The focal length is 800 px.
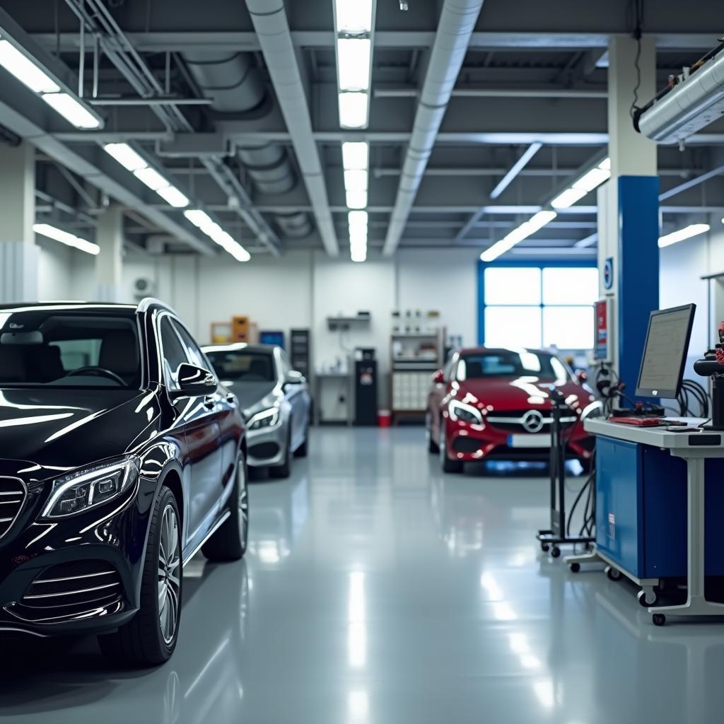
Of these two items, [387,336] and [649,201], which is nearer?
[649,201]

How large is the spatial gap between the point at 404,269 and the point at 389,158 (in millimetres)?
6261

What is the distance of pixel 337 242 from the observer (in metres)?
16.7

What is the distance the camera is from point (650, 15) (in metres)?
6.18

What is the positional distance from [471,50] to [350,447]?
19.8 feet

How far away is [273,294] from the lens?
57.2 feet

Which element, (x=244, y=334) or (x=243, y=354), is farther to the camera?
(x=244, y=334)

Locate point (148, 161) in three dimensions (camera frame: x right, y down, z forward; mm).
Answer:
(-2213, -2080, 8297)

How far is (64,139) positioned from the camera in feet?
26.8

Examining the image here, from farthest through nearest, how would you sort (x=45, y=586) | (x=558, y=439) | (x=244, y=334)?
1. (x=244, y=334)
2. (x=558, y=439)
3. (x=45, y=586)

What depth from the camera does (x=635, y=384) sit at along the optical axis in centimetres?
630

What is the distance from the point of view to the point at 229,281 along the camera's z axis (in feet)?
57.3

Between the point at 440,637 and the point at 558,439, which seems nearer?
the point at 440,637

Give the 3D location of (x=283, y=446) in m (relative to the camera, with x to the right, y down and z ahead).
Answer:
(-0.76, 0.82, 7.75)

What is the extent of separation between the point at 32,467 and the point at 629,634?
2386 millimetres

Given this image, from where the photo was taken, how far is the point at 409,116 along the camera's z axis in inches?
317

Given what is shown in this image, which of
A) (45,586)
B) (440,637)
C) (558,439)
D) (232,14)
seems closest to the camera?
(45,586)

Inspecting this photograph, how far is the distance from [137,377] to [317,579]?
1.56 m

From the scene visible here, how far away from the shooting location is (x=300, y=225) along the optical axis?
48.0 feet

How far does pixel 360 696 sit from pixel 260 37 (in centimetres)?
443

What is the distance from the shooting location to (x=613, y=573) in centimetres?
413

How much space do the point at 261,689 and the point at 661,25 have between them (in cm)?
576

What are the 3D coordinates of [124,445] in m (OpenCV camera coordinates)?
(-0.78, 0.27, 2.61)
